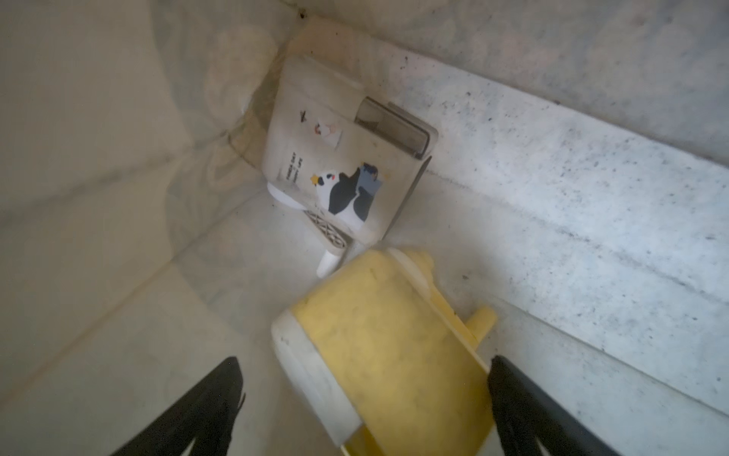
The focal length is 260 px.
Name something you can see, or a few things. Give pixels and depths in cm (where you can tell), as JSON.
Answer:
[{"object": "yellow sharpener", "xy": [378, 339]}, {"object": "white sharpener", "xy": [342, 158], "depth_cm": 12.7}]

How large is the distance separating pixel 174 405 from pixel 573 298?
0.628 feet

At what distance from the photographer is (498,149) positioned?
13.9 centimetres

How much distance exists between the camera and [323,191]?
13.5 cm

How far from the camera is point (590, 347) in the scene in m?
0.144

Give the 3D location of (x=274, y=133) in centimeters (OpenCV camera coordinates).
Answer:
(-4.7, -4.6, 13.5)

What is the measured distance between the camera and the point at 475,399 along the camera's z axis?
0.088 metres

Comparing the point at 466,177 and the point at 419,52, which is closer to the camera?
the point at 419,52

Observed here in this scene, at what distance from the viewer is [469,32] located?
0.362ft

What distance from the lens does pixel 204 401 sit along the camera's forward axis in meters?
0.075

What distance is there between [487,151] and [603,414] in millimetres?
140

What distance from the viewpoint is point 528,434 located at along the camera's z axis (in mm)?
77

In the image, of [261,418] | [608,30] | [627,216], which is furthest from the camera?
[627,216]

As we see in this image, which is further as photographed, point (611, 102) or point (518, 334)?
point (518, 334)

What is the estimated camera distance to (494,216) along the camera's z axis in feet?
0.497

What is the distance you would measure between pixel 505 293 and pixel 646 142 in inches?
3.70

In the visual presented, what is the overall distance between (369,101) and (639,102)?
11.3cm

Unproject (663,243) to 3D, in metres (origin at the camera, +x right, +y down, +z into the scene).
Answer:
(0.155, 0.008, 0.131)
